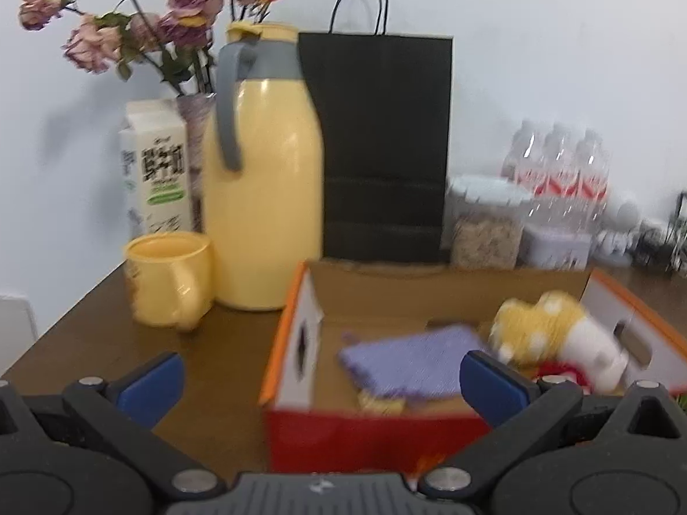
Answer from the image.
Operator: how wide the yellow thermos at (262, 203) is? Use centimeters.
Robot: 13.3 centimeters.
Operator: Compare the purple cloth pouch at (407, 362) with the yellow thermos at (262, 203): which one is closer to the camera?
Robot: The purple cloth pouch.
